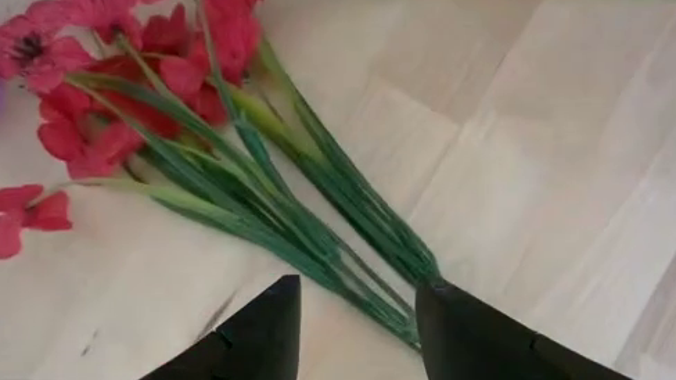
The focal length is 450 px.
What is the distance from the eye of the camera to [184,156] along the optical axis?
7.06 inches

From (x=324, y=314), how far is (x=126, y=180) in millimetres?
101

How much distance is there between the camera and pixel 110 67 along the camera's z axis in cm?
17.0

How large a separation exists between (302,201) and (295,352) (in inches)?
3.90

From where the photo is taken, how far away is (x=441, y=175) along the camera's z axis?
18.9 cm

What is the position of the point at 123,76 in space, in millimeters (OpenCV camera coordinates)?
(-84, -44, 172)

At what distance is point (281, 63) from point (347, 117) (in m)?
0.04

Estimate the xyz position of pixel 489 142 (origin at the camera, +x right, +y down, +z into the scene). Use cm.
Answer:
(6.2, -1.9, 19.3)

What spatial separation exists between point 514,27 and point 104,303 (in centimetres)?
21.0

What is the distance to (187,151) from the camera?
179 mm

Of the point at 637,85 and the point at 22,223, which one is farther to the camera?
the point at 637,85

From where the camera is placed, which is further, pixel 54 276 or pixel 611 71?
pixel 611 71

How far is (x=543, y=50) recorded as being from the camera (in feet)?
0.66

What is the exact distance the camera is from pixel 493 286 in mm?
180

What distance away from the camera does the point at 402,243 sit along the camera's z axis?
0.18 metres

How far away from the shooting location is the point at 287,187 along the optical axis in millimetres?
185

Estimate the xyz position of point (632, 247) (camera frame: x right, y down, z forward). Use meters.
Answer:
(0.116, 0.023, 0.184)

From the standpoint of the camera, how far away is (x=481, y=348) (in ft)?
0.23

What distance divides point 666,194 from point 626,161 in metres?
0.02

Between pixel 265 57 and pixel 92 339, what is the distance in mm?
139

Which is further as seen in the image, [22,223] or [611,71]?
[611,71]
